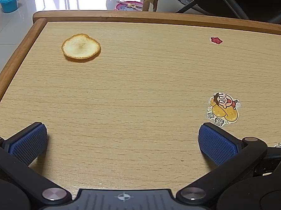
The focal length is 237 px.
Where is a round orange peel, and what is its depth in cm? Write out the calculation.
Location: (81, 48)
Opposite edges: (63, 53), (98, 42)
Size in pixels = √((98 - 63)² + (53 - 42)²) = 37 px
Actual size ≈ 3.9 cm
Distance = focal length × actual size / size in pixels = 237 × 3.9 / 37 = 25.0 cm
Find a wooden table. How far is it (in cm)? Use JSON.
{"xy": [128, 72], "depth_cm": 21.9}
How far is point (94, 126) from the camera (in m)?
0.173
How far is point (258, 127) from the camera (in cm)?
16.8
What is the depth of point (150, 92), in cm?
20.0
